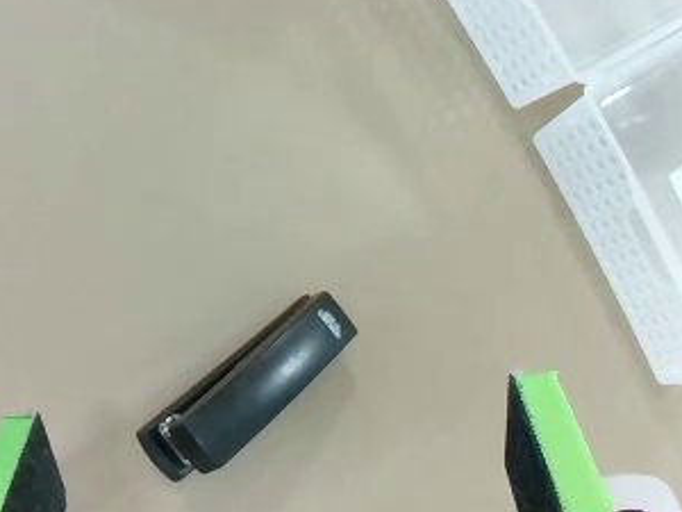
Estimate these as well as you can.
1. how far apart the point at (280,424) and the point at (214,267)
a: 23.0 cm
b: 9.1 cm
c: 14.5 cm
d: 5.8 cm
b
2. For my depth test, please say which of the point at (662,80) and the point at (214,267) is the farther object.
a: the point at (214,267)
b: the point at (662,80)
b
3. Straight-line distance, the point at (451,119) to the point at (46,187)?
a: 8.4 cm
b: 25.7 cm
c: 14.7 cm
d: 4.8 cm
b
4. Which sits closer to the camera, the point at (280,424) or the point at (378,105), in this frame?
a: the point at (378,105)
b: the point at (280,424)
b
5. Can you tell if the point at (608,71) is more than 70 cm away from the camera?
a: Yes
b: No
b
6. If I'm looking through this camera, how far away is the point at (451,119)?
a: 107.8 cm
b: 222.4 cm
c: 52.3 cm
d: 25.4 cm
c
